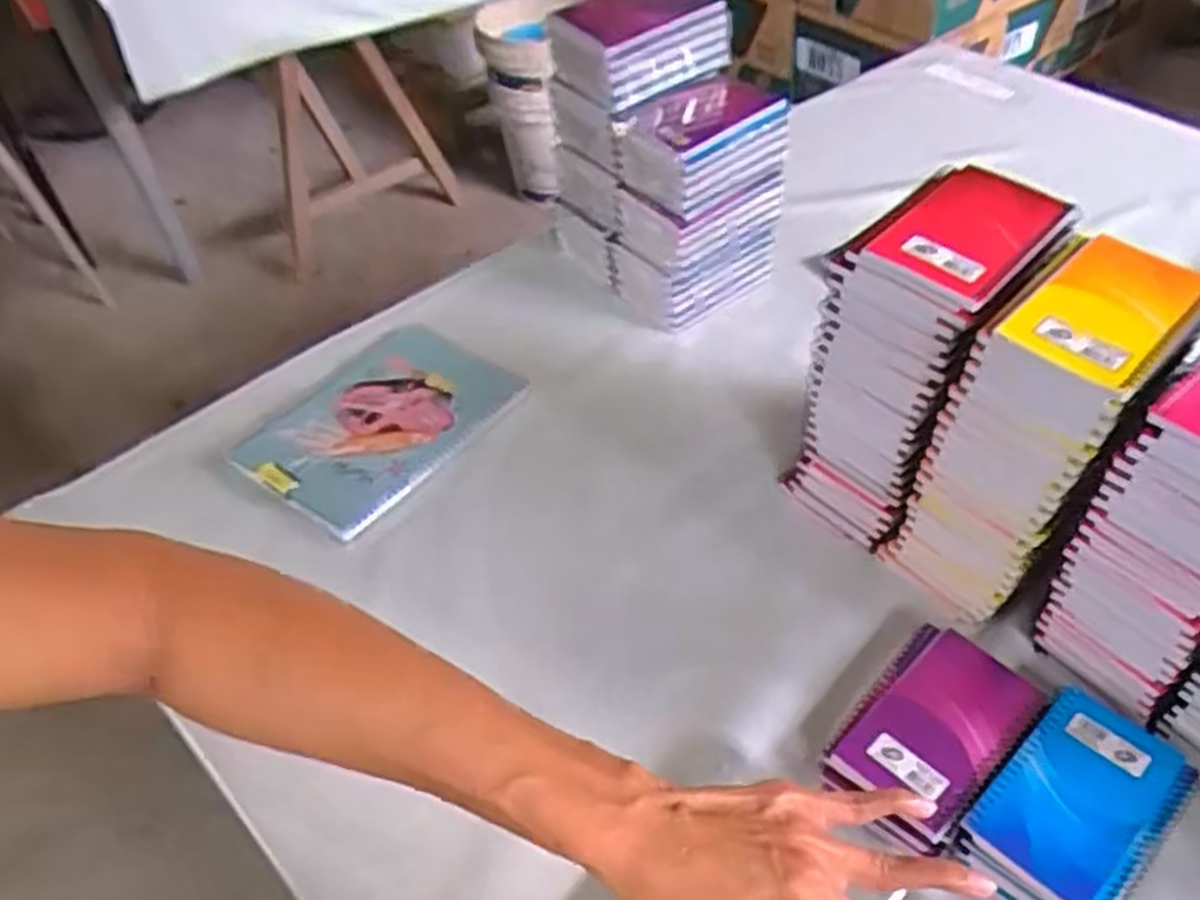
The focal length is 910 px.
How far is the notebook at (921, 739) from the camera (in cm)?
59.1
